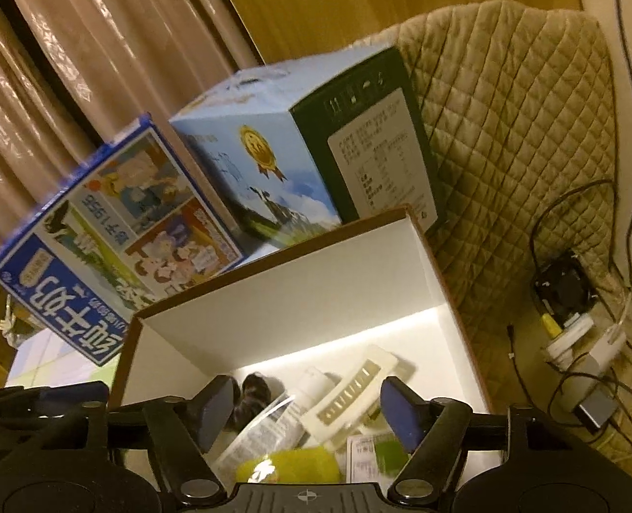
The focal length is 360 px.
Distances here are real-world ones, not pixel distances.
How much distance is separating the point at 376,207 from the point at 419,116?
0.096m

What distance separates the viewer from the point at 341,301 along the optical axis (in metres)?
0.301

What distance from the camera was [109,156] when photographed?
0.345 meters

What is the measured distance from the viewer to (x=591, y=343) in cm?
48.5

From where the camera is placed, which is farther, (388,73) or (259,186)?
(259,186)

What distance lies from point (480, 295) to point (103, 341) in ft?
1.976

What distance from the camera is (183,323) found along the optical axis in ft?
0.995

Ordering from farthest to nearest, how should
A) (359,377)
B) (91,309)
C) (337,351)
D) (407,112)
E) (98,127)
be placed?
(98,127) → (91,309) → (337,351) → (407,112) → (359,377)

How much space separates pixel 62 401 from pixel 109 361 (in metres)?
0.325

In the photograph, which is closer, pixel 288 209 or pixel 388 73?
pixel 388 73

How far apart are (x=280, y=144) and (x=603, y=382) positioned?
1.871 feet

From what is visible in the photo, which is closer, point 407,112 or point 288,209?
point 407,112

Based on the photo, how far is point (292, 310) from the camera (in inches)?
11.88

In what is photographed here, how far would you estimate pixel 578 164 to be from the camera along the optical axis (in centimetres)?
44.7

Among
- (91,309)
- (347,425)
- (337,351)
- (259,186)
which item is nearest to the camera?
(347,425)

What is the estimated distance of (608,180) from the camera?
0.458 meters

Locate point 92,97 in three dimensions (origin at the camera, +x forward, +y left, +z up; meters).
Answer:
(1.097, 0.826, 0.623)

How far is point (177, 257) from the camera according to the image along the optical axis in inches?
17.30

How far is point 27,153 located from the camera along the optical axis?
1.172 metres

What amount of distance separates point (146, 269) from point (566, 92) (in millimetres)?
621

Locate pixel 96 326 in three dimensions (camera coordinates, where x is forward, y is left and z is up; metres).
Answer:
(0.423, 0.296, -0.088)

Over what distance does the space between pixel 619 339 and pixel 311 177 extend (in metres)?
0.445

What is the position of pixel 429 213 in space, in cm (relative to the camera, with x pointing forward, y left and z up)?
(36.4, -11.6, 4.6)
